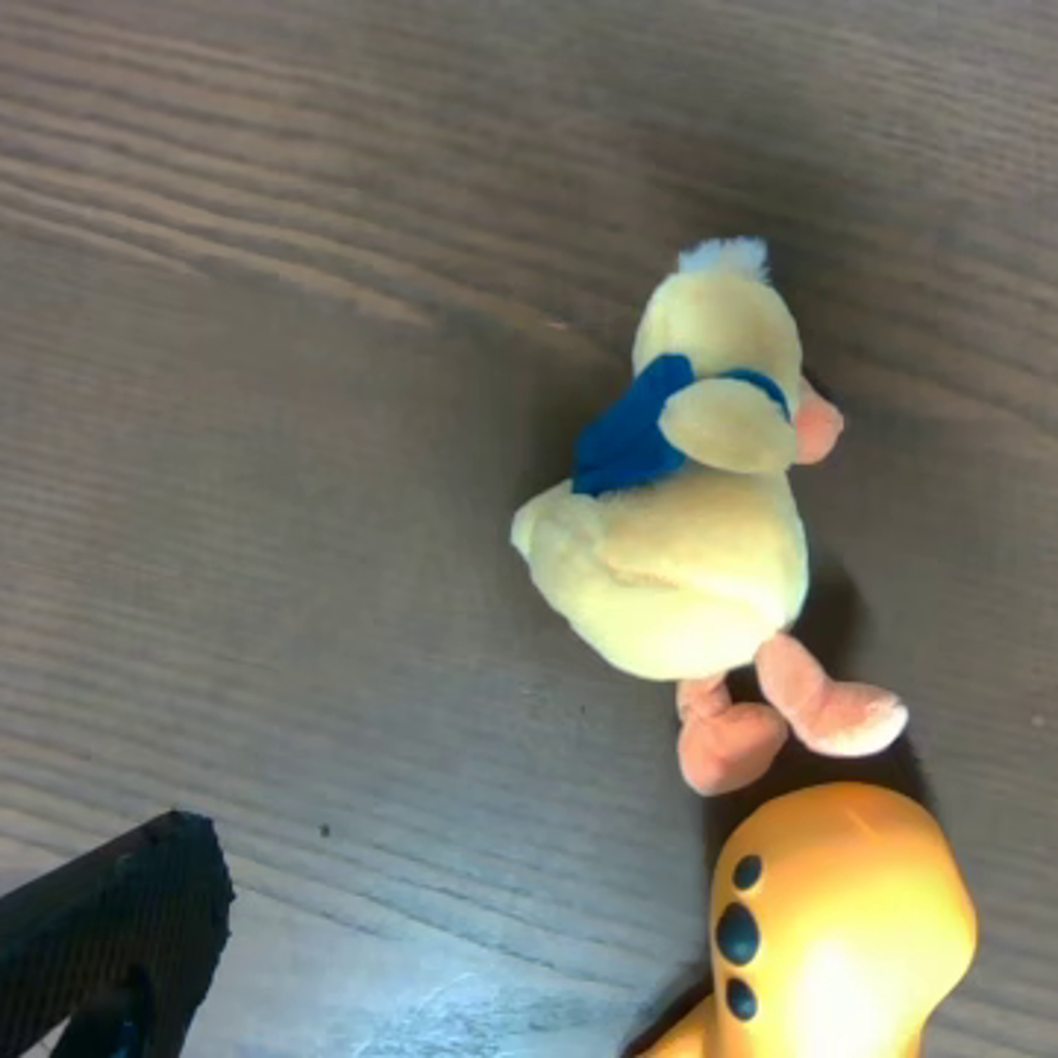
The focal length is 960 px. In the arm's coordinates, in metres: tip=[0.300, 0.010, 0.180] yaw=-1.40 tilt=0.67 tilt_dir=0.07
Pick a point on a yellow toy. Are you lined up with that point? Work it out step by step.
Yellow toy: at (841, 938)
Going straight down, the gripper lands at: (605, 782)
Gap right in the picture: about 0.053 m
Gap up in the picture: about -0.033 m
Picture right, in the arm's axes = (cos(yaw), sin(yaw)) = (cos(-1.40), sin(-1.40)) = (0.170, -0.985)
Picture up, in the arm's axes = (-sin(yaw), cos(yaw)) = (0.985, 0.170)
Move = gap right * picture right + gap up * picture up = 0.053 * (0.170, -0.985) + (-0.033) * (0.985, 0.170) = (-0.023, -0.058) m
Goal = tip + move = (0.300, 0.010) + (-0.023, -0.058) = (0.277, -0.048) m
Length of the move = sqrt((-0.023)^2 + (-0.058)^2) = 0.062 m
Lined up (within 0.02 m)? 0.062 >= 0.02, so no
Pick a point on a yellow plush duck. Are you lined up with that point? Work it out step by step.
Yellow plush duck: at (659, 542)
Going straight down, the gripper lands at: (605, 782)
Gap right in the picture: about 0.010 m
Gap up in the picture: about 0.058 m
Picture right, in the arm's axes = (cos(yaw), sin(yaw)) = (cos(-1.40), sin(-1.40)) = (0.170, -0.985)
Picture up, in the arm's axes = (-sin(yaw), cos(yaw)) = (0.985, 0.170)
Move = gap right * picture right + gap up * picture up = 0.010 * (0.170, -0.985) + 0.058 * (0.985, 0.170) = (0.059, 0.000) m
Goal = tip + move = (0.300, 0.010) + (0.059, 0.000) = (0.359, 0.010) m
Length of the move = sqrt(0.059^2 + 0.000^2) = 0.059 m
Lined up (within 0.02 m)? 0.059 >= 0.02, so no
